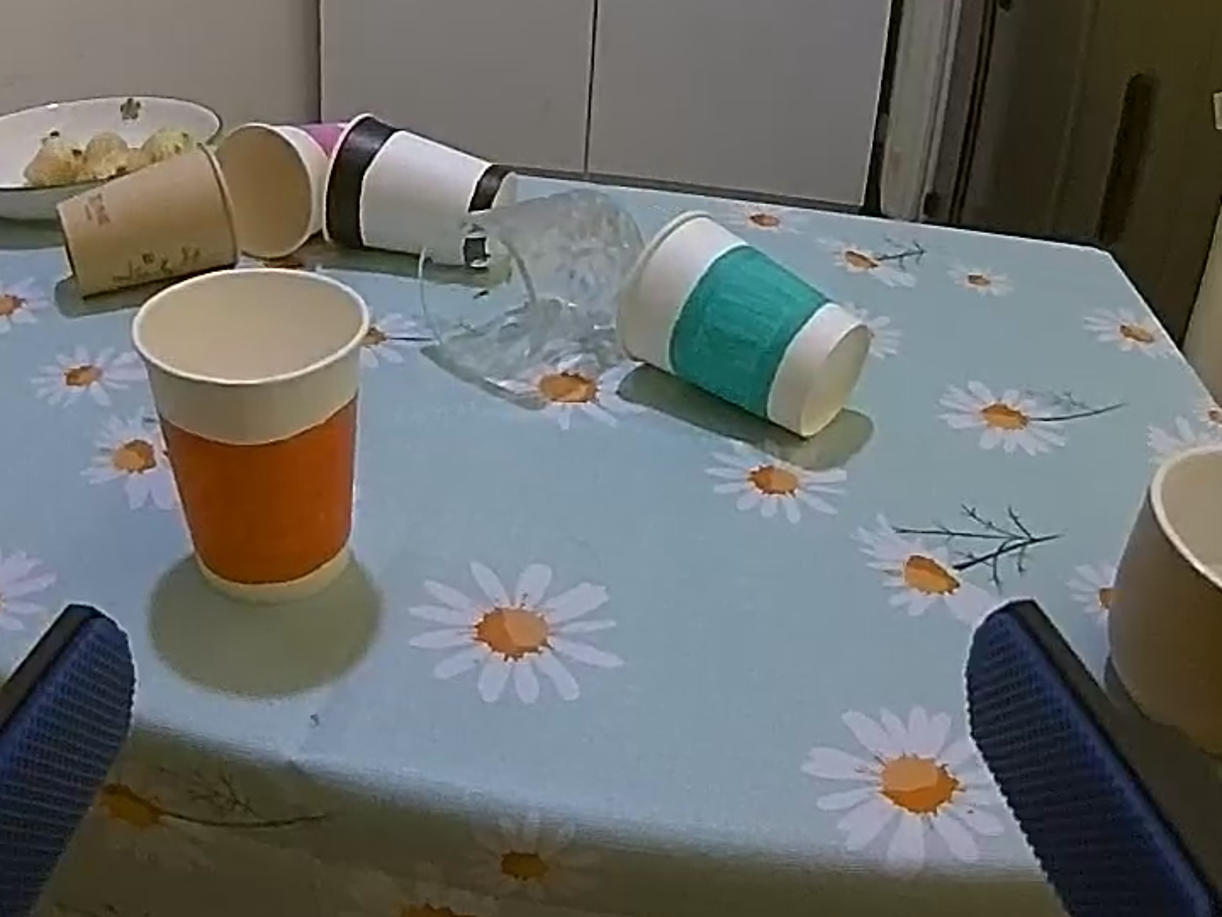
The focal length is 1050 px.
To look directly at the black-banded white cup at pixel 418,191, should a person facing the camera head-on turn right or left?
Right
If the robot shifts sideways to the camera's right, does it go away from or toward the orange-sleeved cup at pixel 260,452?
Away from
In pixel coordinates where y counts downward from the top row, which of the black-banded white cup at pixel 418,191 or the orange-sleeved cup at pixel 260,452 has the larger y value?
The orange-sleeved cup
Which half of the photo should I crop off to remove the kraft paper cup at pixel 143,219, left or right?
Left
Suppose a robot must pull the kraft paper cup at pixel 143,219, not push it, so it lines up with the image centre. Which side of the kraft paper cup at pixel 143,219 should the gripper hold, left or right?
Right
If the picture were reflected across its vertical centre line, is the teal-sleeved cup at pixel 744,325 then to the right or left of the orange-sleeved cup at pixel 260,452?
Left
